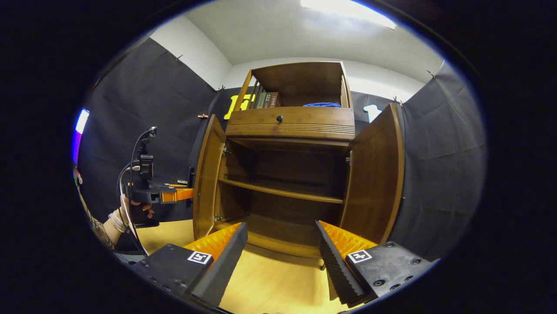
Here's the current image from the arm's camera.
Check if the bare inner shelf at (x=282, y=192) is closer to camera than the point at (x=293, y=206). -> yes
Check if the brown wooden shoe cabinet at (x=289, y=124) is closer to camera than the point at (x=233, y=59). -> yes
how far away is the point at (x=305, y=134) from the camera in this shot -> 48.2 centimeters
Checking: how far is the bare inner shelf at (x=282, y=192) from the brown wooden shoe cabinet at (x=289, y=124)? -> 29.3 centimeters
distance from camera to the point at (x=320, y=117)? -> 47.9 centimeters
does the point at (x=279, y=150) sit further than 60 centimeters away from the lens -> yes
